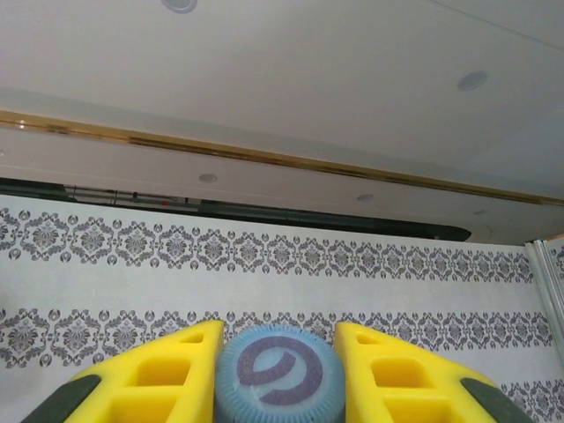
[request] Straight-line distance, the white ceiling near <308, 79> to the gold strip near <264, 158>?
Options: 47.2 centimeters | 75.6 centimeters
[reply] 75.6 centimeters
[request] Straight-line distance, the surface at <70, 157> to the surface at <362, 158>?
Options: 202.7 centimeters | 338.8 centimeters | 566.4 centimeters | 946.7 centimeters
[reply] 202.7 centimeters
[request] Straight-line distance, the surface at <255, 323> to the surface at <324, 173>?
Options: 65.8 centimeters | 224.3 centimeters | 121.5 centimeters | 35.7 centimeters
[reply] 224.3 centimeters
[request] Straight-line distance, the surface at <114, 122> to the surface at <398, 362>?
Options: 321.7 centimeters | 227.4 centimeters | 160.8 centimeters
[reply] 227.4 centimeters
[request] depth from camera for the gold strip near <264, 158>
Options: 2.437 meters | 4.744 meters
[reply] 2.437 meters
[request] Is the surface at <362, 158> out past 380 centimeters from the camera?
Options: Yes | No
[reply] No
